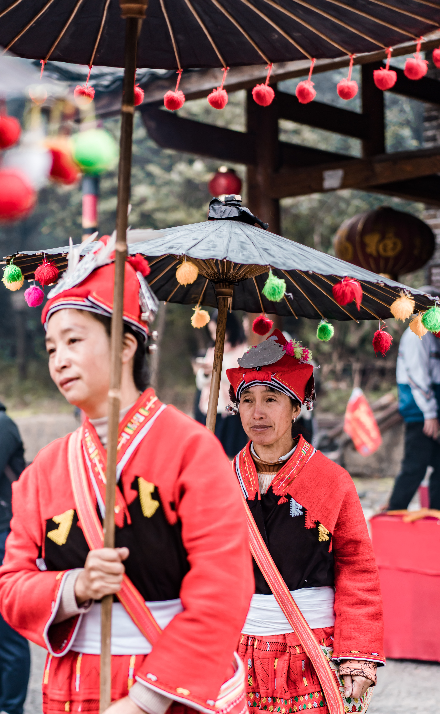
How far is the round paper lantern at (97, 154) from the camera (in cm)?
149.4
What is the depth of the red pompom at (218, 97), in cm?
249.2
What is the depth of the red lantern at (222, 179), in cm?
615.6
